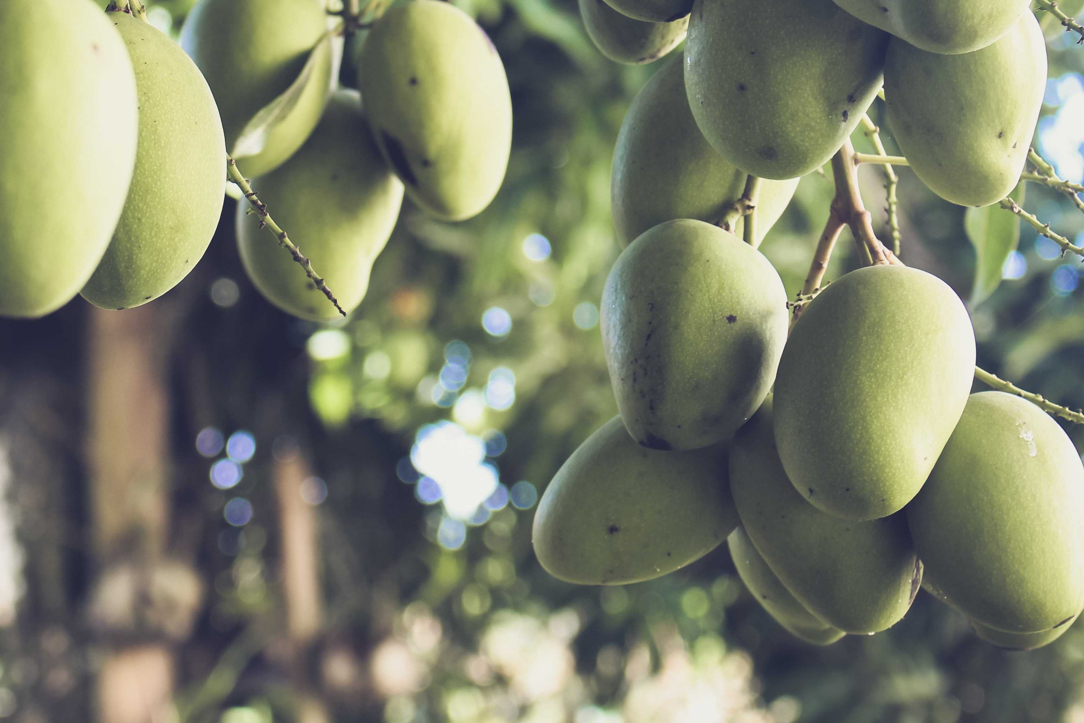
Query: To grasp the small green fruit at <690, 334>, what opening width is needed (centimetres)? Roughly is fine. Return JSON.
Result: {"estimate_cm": 8}
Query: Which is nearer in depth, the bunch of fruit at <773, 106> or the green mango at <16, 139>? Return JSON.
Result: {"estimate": "green mango"}
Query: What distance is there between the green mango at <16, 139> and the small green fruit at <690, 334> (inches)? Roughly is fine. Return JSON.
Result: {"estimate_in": 12}
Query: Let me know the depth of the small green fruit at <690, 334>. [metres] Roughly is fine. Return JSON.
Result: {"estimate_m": 0.71}
